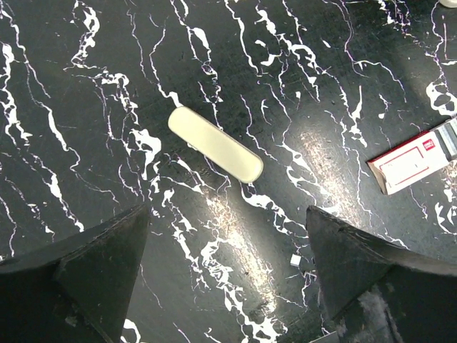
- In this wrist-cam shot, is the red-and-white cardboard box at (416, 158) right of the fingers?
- yes
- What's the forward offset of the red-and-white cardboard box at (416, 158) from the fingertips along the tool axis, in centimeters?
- Looking down the gripper's axis, the fingertips are behind the red-and-white cardboard box at (416, 158) by 11.4 centimeters.
